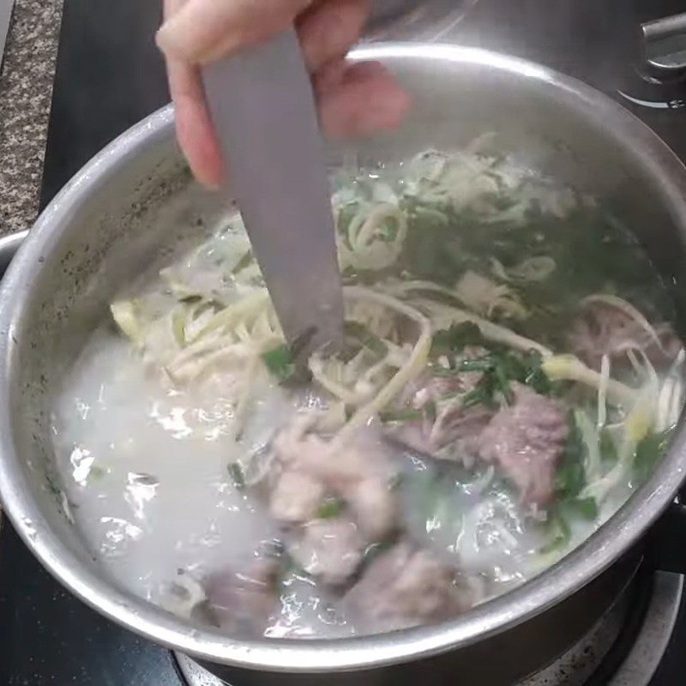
Prompt: Quick one: depth of the spot at pixel (571, 5)?
Response: around 796 mm

Prompt: Need depth of the cooked meat chunk at (333, 478) from the camera.
Response: around 616 mm

Prompt: Depth reading at the spot at pixel (295, 385)?
Response: around 654 mm

Prompt: Estimate the distance between the camera and the stainless steel utensil at (279, 183).
Response: around 573 mm

Prompt: Can you tell how far the spot at pixel (508, 72) is from the camera?
Response: around 665 mm

Prompt: How far is the cooked meat chunk at (333, 478) located from the stainless steel utensil at (279, 183)?
Response: around 122 mm

Prompt: Is the spot at pixel (256, 526) in excess of 250 mm from the lens? Reply YES or NO.
Response: YES

